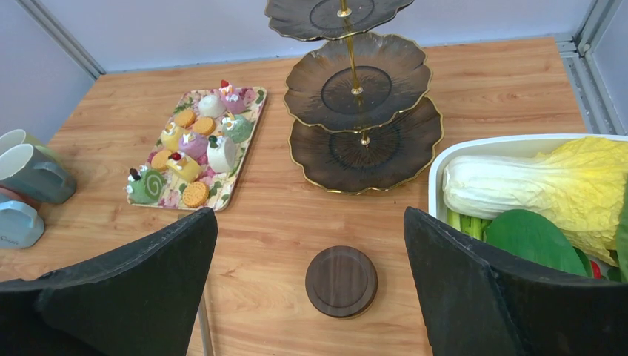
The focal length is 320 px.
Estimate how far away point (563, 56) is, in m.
0.579
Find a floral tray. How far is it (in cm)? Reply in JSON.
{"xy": [221, 182], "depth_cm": 57.2}
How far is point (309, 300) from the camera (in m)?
0.426
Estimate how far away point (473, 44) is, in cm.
62.3
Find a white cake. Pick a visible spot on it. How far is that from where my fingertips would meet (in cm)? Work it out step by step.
Where the fingertips would meet: at (298, 214), depth ≈ 14.9 cm
White cake: at (212, 107), depth ≈ 65.9 cm
Ahead = object depth - fingertip depth = 65.9 - 14.9 = 51.0 cm
Right of the fingertips ≈ -19.7 cm
Down from the fingertips ≈ -16.0 cm
Total distance = √(ahead² + right² + down²) = √(51.0² + (-19.7)² + (-16.0)²) = 57.0 cm
